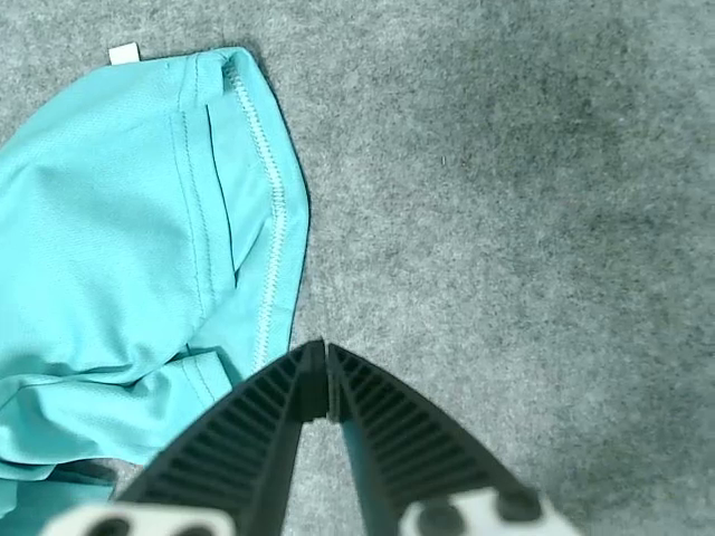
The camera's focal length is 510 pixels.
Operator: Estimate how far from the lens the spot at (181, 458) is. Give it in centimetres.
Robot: About 8.9 centimetres.
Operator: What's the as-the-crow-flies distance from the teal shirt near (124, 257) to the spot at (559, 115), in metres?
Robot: I'd say 0.181 metres.
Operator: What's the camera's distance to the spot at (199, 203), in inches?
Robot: Around 8.1 inches.
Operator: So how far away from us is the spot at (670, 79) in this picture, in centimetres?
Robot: It's 19.5 centimetres away.
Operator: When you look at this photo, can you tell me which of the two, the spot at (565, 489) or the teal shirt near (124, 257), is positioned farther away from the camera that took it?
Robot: The spot at (565, 489) is the more distant one.
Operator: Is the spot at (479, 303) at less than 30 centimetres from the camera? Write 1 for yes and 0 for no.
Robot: 1
